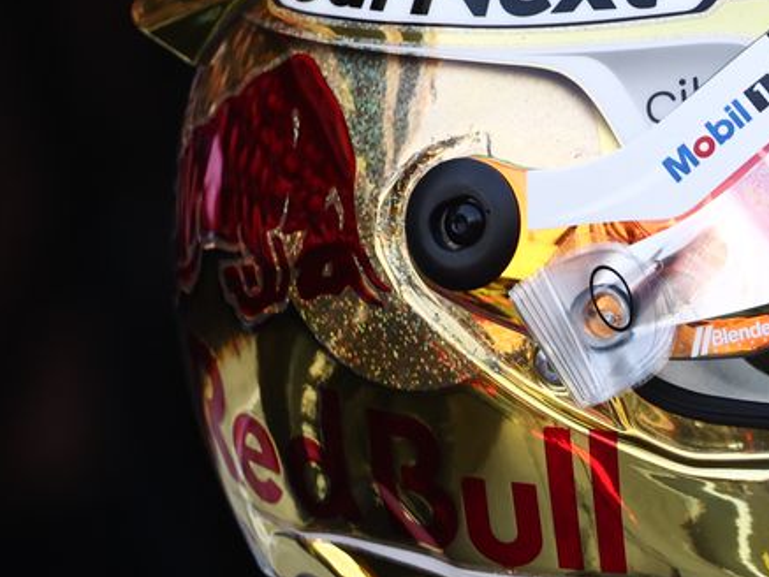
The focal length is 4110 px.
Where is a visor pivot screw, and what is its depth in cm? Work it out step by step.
Location: (461, 224)
Endpoints: (456, 287), (468, 159)
Apparent size = √((468 - 456)² + (287 - 159)²) = 129 px
Real size ≈ 3.3 cm
Distance from the camera = focal length · real size / apparent size = 4110 · 3.3 / 129 = 105.1 cm
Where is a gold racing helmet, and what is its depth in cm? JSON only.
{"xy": [755, 292], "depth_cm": 102.3}
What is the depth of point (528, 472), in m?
1.06
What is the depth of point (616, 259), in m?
1.02
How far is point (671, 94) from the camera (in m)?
1.04
